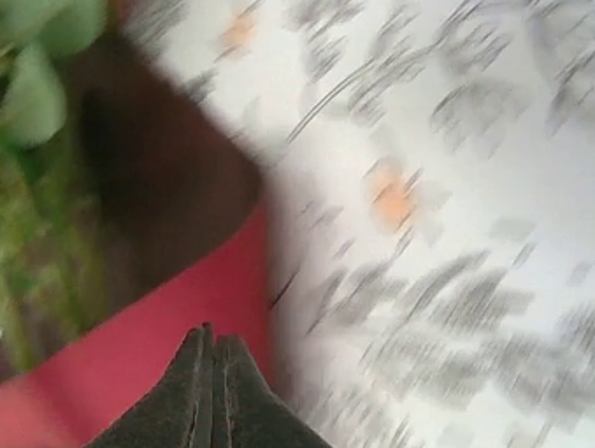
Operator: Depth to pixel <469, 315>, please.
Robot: 17.1 cm.
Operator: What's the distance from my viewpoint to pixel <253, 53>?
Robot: 21.5 cm.
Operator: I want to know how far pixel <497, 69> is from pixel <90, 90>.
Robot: 18.8 cm.
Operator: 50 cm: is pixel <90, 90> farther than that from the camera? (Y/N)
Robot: N.
